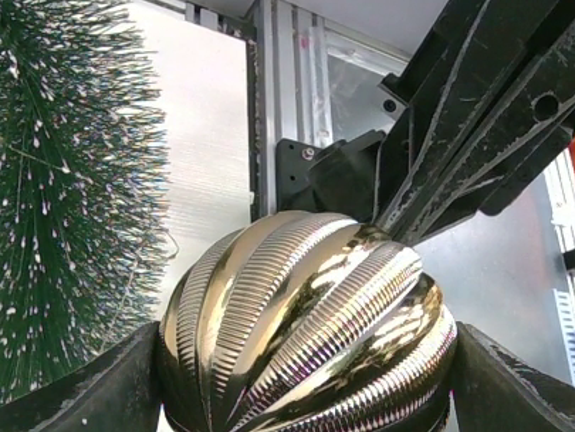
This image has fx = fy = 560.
Q1. Depth of the surface at (124,287) from the viewer? Answer in a sentence.
A1. From where the picture was taken, the surface at (124,287) is about 23 cm away.

Q2. Looking at this photo, what's the depth of the gold ribbed ornament at (305,364)? Answer in a sentence.
A2. In this image, the depth of the gold ribbed ornament at (305,364) is roughly 11 cm.

Q3. Where along the depth axis is the surface at (359,289), counting from the camera? Answer in a sentence.
A3. Seen from the camera, the surface at (359,289) lies at a depth of 12 cm.

Q4. How far away does the surface at (538,212) sit from the point where this was shot? Answer in a sentence.
A4. In camera coordinates, the surface at (538,212) has a depth of 85 cm.

Q5. Need to know if the surface at (162,12) is further from the camera than the surface at (51,330). (Y/N)
A5. Y

Q6. how about the surface at (469,243), is it farther than 40 cm from the camera
(Y/N)
A6. Y

Q7. Estimate the distance from the camera to the surface at (433,107). Answer in a sentence.
A7. Seen from the camera, the surface at (433,107) lies at a depth of 20 cm.

Q8. Determine the distance from the gold ribbed ornament at (305,364) to the surface at (538,212). Answer in a sentence.
A8. As the crow flies, the gold ribbed ornament at (305,364) to the surface at (538,212) is 84 cm.

